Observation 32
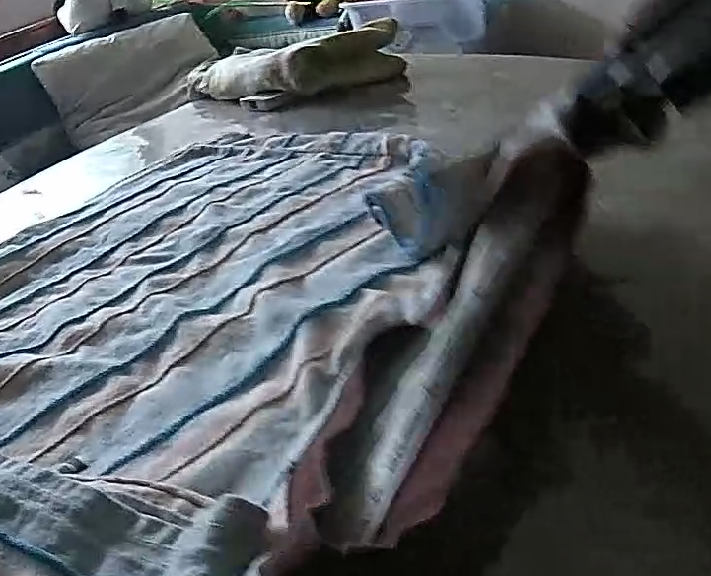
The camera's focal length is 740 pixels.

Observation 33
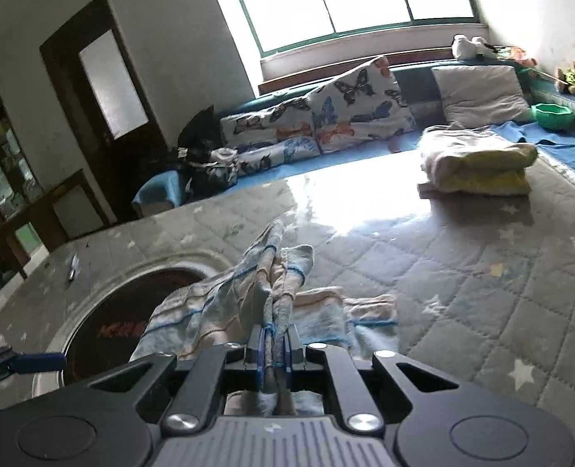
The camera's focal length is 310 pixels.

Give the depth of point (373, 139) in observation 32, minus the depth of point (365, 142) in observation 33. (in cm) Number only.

-118.7

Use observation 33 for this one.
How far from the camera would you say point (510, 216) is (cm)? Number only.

29.1

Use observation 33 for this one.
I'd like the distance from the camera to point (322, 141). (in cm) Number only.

174.2

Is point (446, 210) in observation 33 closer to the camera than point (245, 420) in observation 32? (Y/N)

N

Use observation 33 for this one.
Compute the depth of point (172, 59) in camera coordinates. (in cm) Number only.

185.6

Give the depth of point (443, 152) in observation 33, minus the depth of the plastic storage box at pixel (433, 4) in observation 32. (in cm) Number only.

-154.7

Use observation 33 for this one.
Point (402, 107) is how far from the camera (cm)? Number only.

165.2

